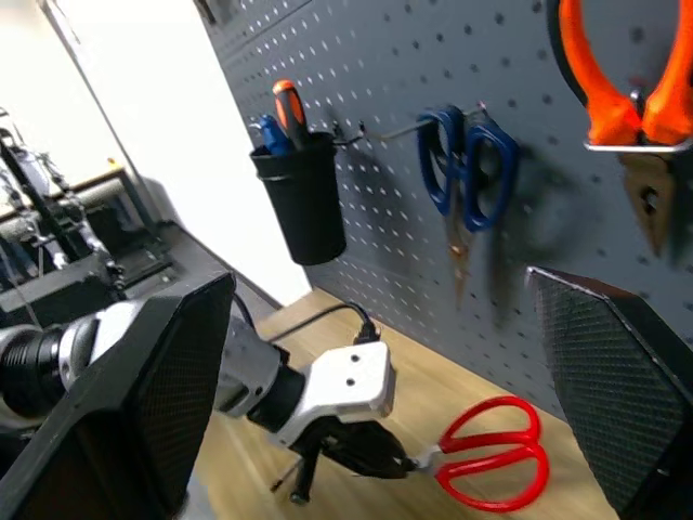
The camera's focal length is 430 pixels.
Query: So how far away from us is the point at <236, 355> in this picture? Answer in cm.
Result: Its depth is about 29.9 cm.
Query: I'd like to know which is nearer the camera: the point at <262, 177> or the point at <310, 295>.
Result: Going with the point at <262, 177>.
Query: Estimate the camera's range to the point at <498, 115>. Answer in cm.
Result: It's 27.3 cm away.
Query: What's the camera depth reading for the point at <109, 315>? Answer in cm.
Result: 29.4 cm or so.
Query: For this image, determine the depth of the point at <366, 376>. Answer in cm.
Result: Its depth is about 30.3 cm.
Query: Calculate the distance from the point at <474, 28> to the point at <310, 295>. Answer in cm.
Result: Just about 54.3 cm.
